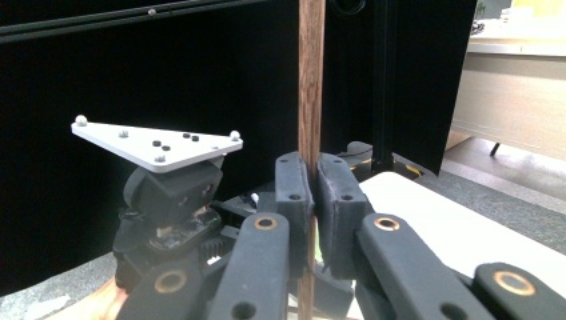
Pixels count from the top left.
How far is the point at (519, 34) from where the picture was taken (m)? 1.295 metres
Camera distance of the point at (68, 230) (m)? 1.115 metres
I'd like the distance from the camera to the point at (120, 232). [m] 0.165 metres
